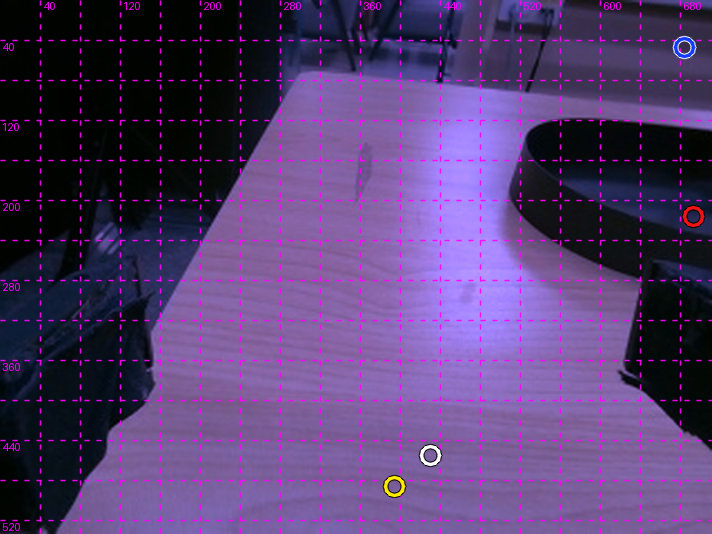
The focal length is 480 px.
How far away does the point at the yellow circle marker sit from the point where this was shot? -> Roughly 0.137 m from the viewpoint.
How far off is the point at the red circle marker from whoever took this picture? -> Depth: 0.294 m.
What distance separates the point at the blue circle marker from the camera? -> 1.005 m.
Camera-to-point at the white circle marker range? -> Its depth is about 0.147 m.
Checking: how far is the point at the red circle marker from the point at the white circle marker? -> About 0.248 m, straight-line.
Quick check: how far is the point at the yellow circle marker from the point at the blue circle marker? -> It comes to 1.203 m.
